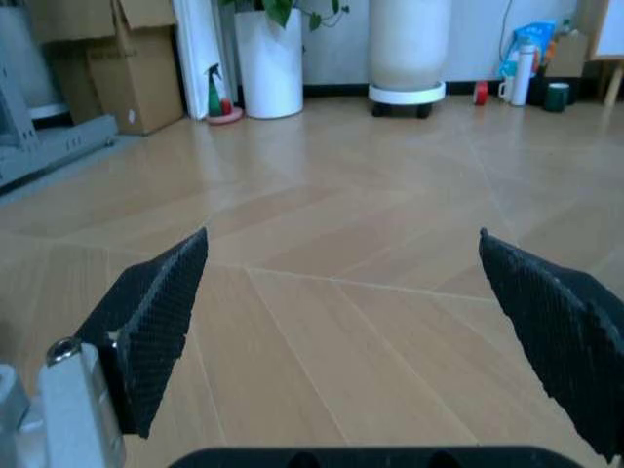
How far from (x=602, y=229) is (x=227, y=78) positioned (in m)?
1.888

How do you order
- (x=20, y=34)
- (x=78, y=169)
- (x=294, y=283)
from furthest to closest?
(x=20, y=34), (x=78, y=169), (x=294, y=283)

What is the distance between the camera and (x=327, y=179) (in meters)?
1.097

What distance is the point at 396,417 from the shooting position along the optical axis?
1.475 feet

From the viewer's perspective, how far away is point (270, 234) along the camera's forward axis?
84.6cm

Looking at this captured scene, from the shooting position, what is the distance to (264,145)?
143.2 centimetres

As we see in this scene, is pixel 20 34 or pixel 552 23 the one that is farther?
pixel 20 34

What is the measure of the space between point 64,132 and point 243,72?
34.99 inches

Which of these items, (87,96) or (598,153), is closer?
(598,153)

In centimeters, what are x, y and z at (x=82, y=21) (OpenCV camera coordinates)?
(-110.3, -78.5, 152.5)

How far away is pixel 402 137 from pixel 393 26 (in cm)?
42.0

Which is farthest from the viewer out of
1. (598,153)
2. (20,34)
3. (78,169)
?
(20,34)

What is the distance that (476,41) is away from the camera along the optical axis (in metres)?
1.836

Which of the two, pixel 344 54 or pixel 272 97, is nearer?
pixel 272 97

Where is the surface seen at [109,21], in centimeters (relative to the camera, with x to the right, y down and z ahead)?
(-95.1, -76.9, 149.5)

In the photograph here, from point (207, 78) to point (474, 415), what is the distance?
185.1cm

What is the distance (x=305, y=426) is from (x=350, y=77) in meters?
1.975

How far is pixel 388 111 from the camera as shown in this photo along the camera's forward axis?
1.739 metres

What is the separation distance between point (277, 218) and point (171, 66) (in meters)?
1.386

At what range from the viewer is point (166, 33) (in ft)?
5.902

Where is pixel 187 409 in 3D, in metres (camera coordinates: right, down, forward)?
(-0.184, 0.198, 0.478)

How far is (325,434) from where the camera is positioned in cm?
43.7

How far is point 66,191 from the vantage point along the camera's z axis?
1.177 m
